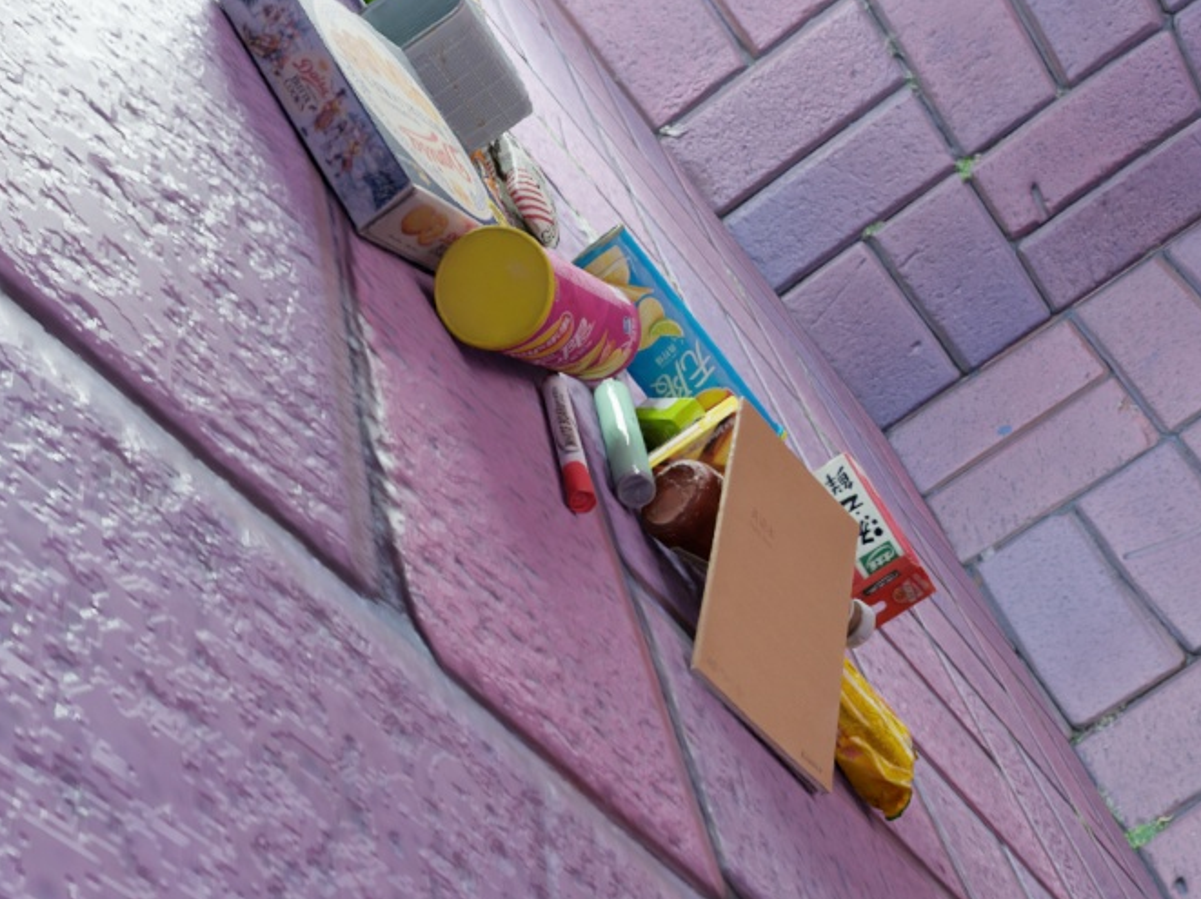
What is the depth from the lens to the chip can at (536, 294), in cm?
103.9
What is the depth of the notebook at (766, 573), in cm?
105.9
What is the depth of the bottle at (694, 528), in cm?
112.2
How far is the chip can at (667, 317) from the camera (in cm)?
128.7
